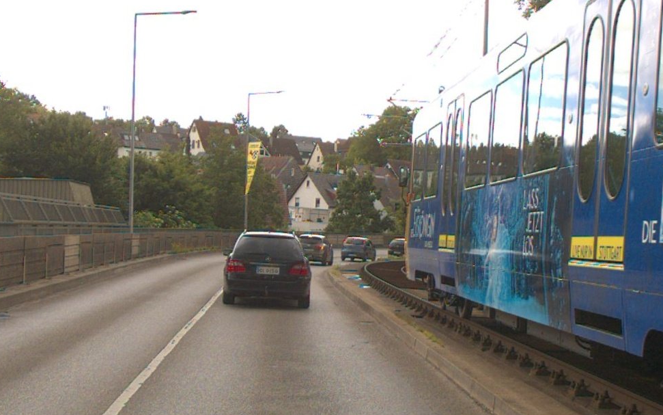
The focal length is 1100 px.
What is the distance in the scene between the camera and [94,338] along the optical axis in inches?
584

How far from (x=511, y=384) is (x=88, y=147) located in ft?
212

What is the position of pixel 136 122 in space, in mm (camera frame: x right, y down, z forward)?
(-8753, -3621, 49432)

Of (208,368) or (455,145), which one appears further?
(455,145)

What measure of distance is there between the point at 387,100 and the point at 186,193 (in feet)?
123

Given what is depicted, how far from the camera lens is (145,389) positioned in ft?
34.0

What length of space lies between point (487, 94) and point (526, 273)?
10.4 ft

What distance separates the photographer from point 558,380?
1109cm

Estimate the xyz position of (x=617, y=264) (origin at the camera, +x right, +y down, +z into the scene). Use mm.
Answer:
(2084, 400, 8084)

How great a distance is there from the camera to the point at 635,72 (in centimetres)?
799

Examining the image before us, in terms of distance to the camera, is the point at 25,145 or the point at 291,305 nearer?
the point at 291,305

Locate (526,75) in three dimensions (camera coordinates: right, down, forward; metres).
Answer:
(2.08, -1.34, 11.81)

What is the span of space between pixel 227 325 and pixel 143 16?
34157 millimetres

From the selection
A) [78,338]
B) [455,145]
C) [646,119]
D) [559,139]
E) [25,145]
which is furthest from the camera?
[25,145]

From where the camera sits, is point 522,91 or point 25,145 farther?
point 25,145

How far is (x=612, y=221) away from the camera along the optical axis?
829 centimetres

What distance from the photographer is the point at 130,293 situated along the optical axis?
24351mm

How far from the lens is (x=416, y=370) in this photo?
1249cm

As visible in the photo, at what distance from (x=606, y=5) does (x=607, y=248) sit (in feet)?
6.00

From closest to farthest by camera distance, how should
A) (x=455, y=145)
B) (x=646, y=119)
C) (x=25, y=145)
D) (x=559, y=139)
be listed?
(x=646, y=119)
(x=559, y=139)
(x=455, y=145)
(x=25, y=145)

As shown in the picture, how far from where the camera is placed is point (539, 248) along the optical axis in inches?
414

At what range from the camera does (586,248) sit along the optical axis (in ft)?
29.4

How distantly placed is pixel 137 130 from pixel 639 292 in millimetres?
43389
